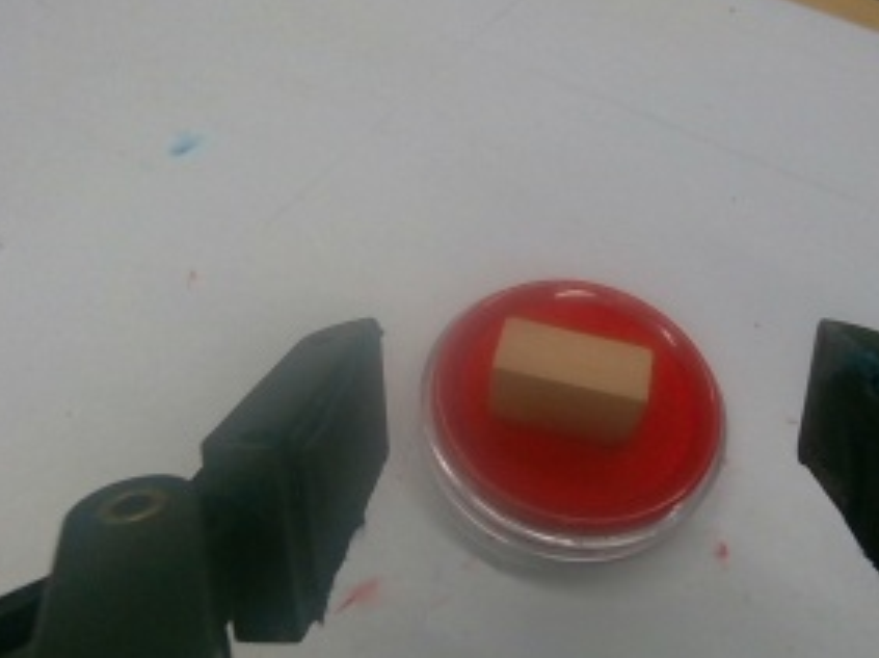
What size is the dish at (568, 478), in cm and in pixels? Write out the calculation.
Real size ≈ 7.4 cm
Edges: (431, 420), (721, 420)
Size in the image = 721 - 431 = 290 px
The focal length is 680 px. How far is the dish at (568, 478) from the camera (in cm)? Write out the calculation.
Distance from the camera = focal length * real size / size in the image = 680 * 7.4 / 290 = 17.4 cm
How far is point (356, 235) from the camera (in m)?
0.217
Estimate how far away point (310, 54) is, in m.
0.271
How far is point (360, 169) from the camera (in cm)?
23.6
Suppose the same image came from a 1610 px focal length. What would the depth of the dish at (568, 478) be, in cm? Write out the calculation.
Distance from the camera = focal length * real size / size in the image = 1610 * 7.4 / 290 = 41.1 cm
